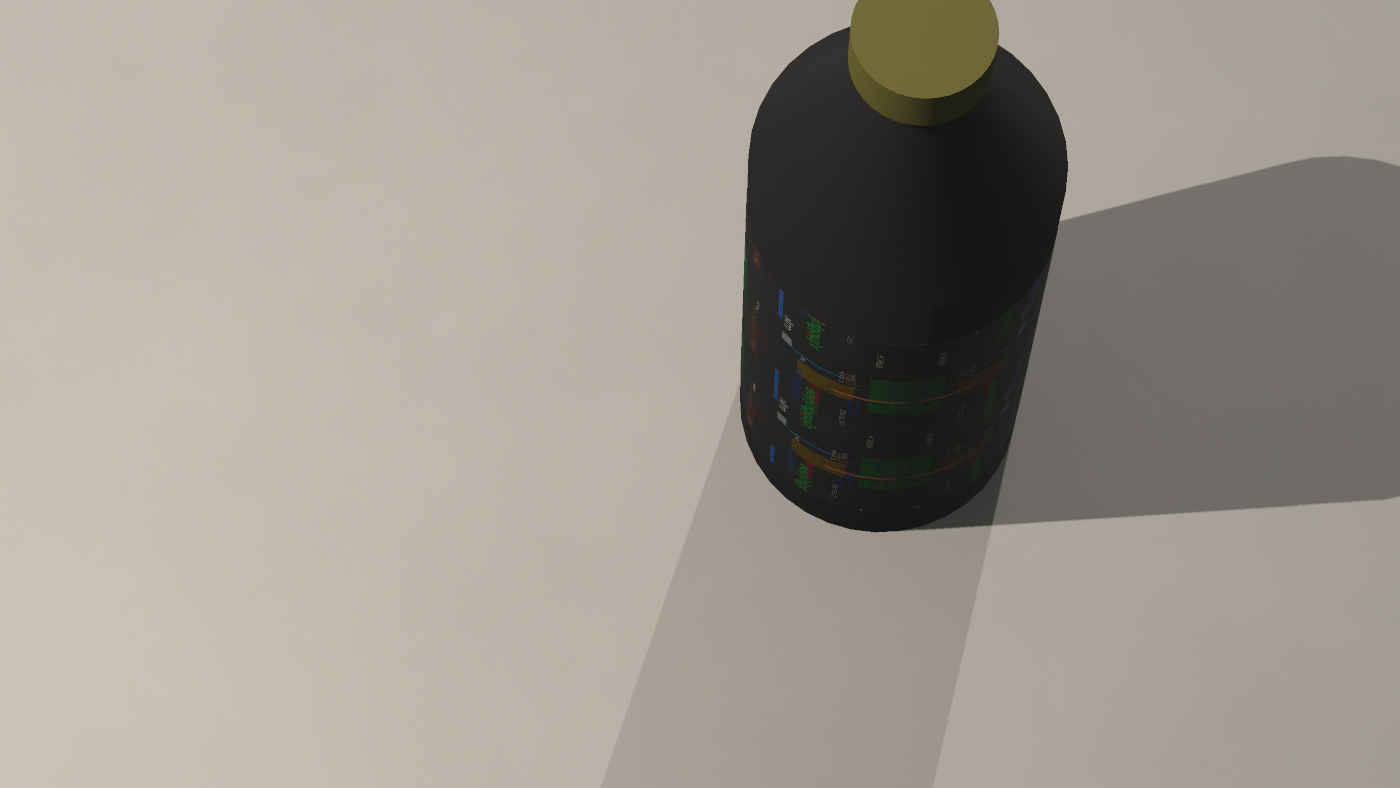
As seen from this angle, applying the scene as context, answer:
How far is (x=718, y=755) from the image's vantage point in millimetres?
969

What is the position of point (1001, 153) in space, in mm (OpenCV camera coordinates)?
(63, -50, 836)

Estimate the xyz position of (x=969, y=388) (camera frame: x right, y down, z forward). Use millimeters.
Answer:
(61, -1, 907)

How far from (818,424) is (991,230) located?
0.335 ft

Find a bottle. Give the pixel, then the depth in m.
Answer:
(895, 262), 0.844 m

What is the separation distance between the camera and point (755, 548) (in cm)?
98.8

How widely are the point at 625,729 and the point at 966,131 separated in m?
0.213

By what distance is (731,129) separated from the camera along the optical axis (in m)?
1.028

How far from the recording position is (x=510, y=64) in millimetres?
1035

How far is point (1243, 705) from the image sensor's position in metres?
0.974

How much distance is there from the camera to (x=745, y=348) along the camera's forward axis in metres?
0.950

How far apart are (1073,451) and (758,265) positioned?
144 millimetres

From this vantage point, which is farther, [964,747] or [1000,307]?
[964,747]

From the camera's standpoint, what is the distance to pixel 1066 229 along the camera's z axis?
3.342 ft

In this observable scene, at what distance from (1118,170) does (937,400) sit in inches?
5.59

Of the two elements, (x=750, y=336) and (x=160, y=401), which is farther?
(x=160, y=401)

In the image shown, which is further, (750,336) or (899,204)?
(750,336)

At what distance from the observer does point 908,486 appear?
959 mm
